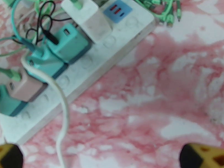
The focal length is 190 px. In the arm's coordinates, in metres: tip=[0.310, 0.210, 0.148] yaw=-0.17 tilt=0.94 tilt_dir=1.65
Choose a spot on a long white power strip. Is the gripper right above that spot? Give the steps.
Long white power strip: at (113, 51)
Spot straight below the gripper: (140, 151)
Gap right in the image ≈ -0.022 m
Gap up in the image ≈ 0.129 m
Image right, in the arm's axes = (cos(yaw), sin(yaw)) = (cos(-0.17), sin(-0.17)) = (0.986, -0.169)
Image up, in the arm's axes = (-sin(yaw), cos(yaw)) = (0.169, 0.986)
Move = gap right × image right + gap up × image up = -0.022 × (0.986, -0.169) + 0.129 × (0.169, 0.986) = (0.000, 0.131) m
Goal = tip + move = (0.310, 0.210) + (0.000, 0.131) = (0.310, 0.341) m
Distance to move = √(0.000² + 0.131²) = 0.131 m
Lined up (within 0.02 m)? 0.131 ≥ 0.02, so no
